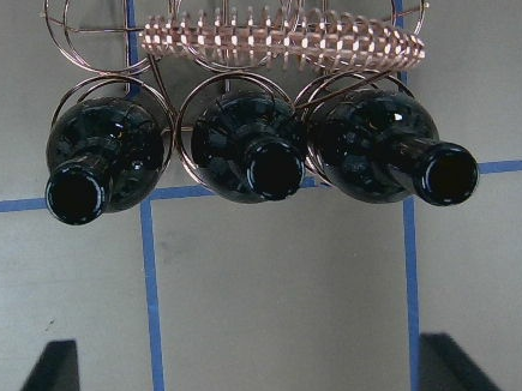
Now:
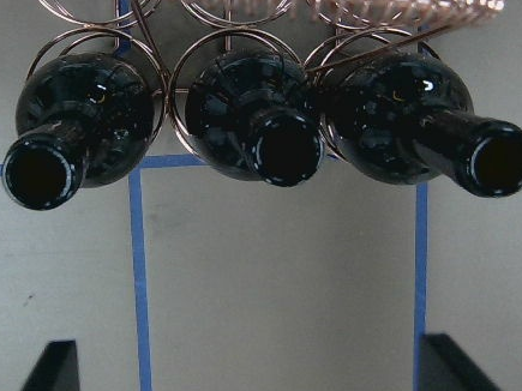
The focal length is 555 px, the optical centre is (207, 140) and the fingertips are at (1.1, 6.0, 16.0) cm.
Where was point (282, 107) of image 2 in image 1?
[272, 137]
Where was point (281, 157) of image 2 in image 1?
[269, 177]
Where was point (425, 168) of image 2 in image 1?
[399, 187]
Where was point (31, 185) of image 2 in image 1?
[68, 204]
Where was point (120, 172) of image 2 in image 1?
[136, 198]
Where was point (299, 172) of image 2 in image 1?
[286, 189]
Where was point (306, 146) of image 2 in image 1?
[289, 165]
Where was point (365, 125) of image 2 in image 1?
[346, 152]
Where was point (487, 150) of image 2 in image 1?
[437, 167]
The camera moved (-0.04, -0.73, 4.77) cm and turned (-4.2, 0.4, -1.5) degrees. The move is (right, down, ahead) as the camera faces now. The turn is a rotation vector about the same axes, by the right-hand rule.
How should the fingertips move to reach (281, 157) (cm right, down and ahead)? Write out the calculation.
Match in image 1: (269, 177)
Lens distortion: small
Without the rotation = (269, 177) rotated by (4.2, -0.4, 1.5) degrees = (264, 138)
Parallax in y = 138 − 157 = -19 px
Pixels from centre = 138 − 140 = -2 px
Depth = (focal length × move down − pixels from centre × move ahead) ÷ parallax = (555 × (-0.73) − (-2) × 4.77) ÷ (-19) = (-405.15 − (-9.54)) ÷ (-19) = -395.61 ÷ (-19) = 20.8 cm
Right of the camera = (x − centre x) × depth ÷ focal length = (281 − 207) × 20.8 ÷ 555 = 2.8 cm
Down from the camera = (y − centre y) × depth ÷ focal length = (157 − 140) × 20.8 ÷ 555 = 0.6 cm
Offset = (right, down, depth) − fingertips = (2.8, 0.6, 20.8) − (1.1, 6.0, 16.0) = (1.7, -5.4, 4.8) cm
Between the fingers? no
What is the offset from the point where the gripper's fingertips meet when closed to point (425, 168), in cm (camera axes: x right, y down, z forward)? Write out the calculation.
Match in image 1: (399, 187)
Lens distortion: small
Without the rotation = (399, 187) rotated by (4.2, -0.4, 1.5) degrees = (393, 151)
Parallax in x = 393 − 425 = -32 px
Pixels from centre = 393 − 207 = 186 px
Depth = (focal length × move right − pixels from centre × move ahead) ÷ parallax = (555 × (-0.04) − 186 × 4.77) ÷ (-32) = (-22.2 − 887.22) ÷ (-32) = -909.42 ÷ (-32) = 28.4 cm
Right of the camera = (x − centre x) × depth ÷ focal length = (425 − 207) × 28.4 ÷ 555 = 11.2 cm
Down from the camera = (y − centre y) × depth ÷ focal length = (168 − 140) × 28.4 ÷ 555 = 1.4 cm
Offset = (right, down, depth) − fingertips = (11.2, 1.4, 28.4) − (1.1, 6.0, 16.0) = (10.1, -4.6, 12.4) cm
Between the fingers? no
